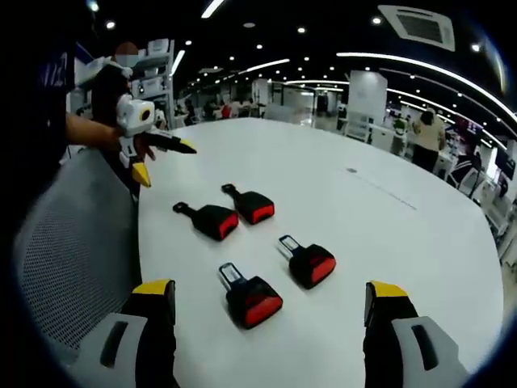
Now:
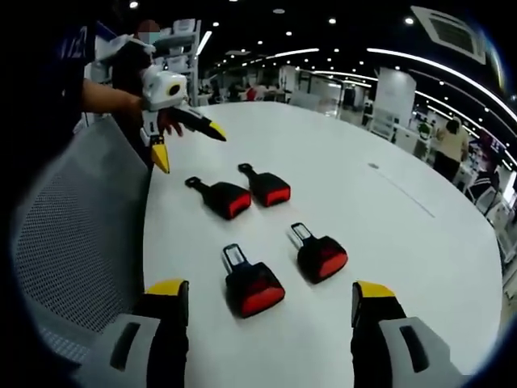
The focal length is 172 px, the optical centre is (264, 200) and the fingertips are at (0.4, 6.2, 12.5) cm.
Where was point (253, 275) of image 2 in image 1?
[251, 288]
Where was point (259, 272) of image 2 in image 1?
[256, 286]
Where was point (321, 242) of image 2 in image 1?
[309, 250]
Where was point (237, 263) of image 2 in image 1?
[234, 280]
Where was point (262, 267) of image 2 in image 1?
[258, 281]
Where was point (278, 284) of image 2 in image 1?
[275, 294]
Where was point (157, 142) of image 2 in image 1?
[136, 161]
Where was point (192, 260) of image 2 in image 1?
[191, 282]
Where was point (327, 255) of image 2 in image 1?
[316, 261]
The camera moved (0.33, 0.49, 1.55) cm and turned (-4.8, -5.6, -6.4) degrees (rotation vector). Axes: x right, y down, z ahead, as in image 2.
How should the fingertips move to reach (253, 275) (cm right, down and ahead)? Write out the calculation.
Same point in image 1: (251, 288)
Lens distortion: small
Corrected for the turn = (251, 288) rotated by (4.8, 5.6, 6.4) degrees = (259, 269)
Disparity in x = 259 − 253 = 6 px, too small to triangulate
Depth by eye ≈ 16.0 cm
Right of the camera ≈ -1.0 cm
Down from the camera ≈ 7.5 cm
From the fingertips = (right, down, depth) − fingertips = (-1.0, 7.5, 16.0) − (0.4, 6.2, 12.5) = (-1.4, 1.3, 3.5) cm
If I closed now, would that point be between the fingertips? no
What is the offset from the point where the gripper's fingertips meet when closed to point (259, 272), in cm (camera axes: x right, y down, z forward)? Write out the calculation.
Same point in image 1: (256, 286)
Lens distortion: small
Corrected for the turn = (256, 286) rotated by (4.8, 5.6, 6.4) degrees = (264, 268)
Disparity in x = 264 − 259 = 5 px, too small to triangulate
Depth by eye ≈ 16.2 cm
Right of the camera ≈ -0.4 cm
Down from the camera ≈ 7.3 cm
From the fingertips = (right, down, depth) − fingertips = (-0.4, 7.3, 16.2) − (0.4, 6.2, 12.5) = (-0.8, 1.1, 3.7) cm
If I closed now, would that point be between the fingertips? no
